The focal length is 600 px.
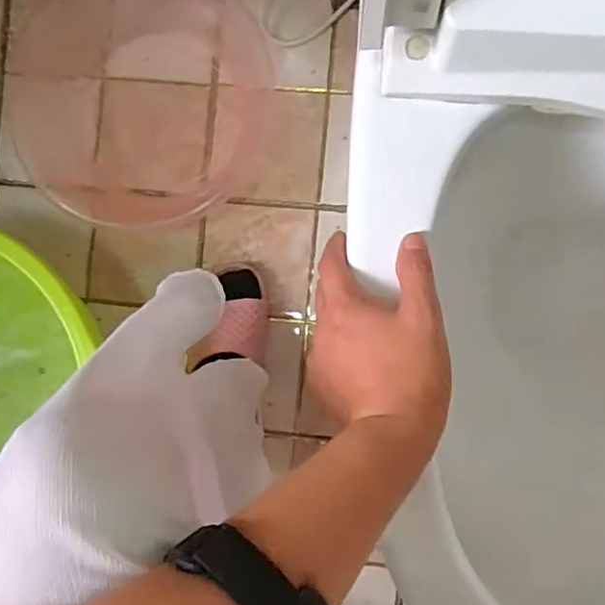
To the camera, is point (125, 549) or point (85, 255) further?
point (85, 255)

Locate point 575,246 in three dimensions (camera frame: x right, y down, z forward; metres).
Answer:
(0.247, -0.051, 0.544)

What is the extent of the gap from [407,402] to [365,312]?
0.193ft

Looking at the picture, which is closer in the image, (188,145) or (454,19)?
(454,19)

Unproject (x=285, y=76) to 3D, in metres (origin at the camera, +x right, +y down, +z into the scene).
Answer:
(-0.023, -0.298, 0.774)

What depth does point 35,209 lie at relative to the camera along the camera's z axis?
2.679 feet

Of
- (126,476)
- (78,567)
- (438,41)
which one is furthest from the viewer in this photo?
(438,41)

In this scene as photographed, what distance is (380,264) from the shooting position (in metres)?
0.370

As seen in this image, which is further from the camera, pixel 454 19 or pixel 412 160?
pixel 412 160

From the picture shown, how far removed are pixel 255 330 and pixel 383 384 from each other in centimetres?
42.1

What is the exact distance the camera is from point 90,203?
29.25 inches

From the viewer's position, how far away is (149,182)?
2.543 feet

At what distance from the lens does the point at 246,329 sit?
730 mm

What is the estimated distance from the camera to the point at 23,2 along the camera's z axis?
80.2 cm

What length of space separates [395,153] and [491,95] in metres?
0.065

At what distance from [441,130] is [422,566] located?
0.892 feet

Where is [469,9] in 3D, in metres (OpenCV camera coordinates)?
(0.090, -0.158, 0.317)

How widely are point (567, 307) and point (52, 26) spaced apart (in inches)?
29.18

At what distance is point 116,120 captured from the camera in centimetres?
76.8

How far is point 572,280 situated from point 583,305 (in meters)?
0.024

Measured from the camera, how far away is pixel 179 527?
0.295 m

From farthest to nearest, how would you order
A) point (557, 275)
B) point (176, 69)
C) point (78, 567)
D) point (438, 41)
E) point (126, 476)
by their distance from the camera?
point (176, 69) > point (557, 275) > point (438, 41) > point (126, 476) > point (78, 567)

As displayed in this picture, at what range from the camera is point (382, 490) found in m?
0.306
